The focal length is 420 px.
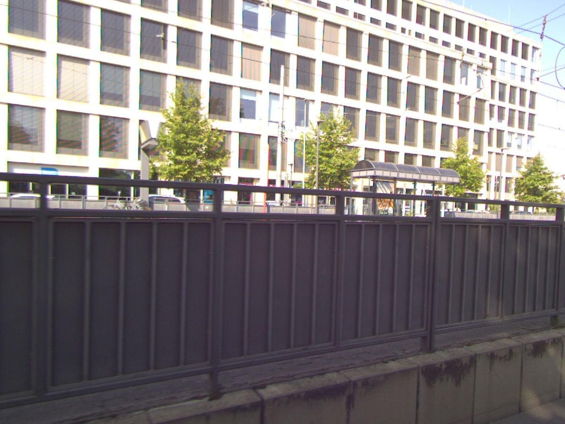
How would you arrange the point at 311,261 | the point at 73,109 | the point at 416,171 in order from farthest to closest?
1. the point at 73,109
2. the point at 416,171
3. the point at 311,261

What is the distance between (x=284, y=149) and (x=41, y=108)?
18.9 metres

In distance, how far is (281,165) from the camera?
3922 centimetres

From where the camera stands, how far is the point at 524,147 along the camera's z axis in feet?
237

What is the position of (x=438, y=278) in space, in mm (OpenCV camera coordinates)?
(1016, 414, 2680)

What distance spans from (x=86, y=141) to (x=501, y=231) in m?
28.2

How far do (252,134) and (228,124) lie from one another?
247 centimetres

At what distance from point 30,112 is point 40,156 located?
2.90 meters

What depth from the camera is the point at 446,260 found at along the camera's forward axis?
2736 millimetres

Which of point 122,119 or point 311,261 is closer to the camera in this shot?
point 311,261

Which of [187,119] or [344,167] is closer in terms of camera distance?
[187,119]

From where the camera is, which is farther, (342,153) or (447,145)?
(447,145)

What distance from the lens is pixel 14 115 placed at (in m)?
30.1

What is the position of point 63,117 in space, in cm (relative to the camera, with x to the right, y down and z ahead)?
(-1548, -644, 3135)

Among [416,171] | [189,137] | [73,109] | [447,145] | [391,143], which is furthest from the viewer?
[391,143]

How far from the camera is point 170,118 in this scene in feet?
91.9

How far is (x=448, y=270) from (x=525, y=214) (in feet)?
93.0

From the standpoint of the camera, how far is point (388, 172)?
1946 centimetres

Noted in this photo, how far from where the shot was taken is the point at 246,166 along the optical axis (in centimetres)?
3735

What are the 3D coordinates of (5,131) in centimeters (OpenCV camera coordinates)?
(-1849, -520, 2987)

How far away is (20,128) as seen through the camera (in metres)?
35.6

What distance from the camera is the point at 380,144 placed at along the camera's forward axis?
44000 millimetres

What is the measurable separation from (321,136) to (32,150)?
2030 cm
